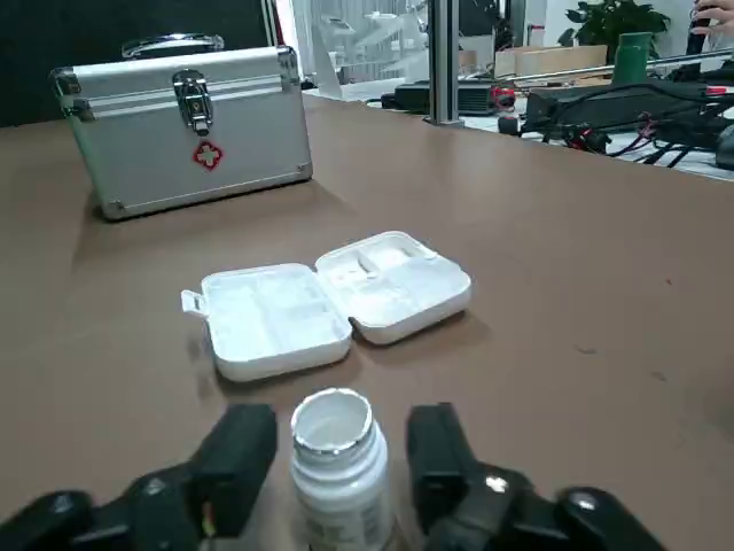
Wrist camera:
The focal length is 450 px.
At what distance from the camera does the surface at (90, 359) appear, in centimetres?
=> 27.1 cm
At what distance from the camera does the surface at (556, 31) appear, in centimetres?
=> 416.1 cm
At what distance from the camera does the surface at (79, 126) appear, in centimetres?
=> 44.3 cm
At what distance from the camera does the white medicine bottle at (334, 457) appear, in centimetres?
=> 13.1 cm
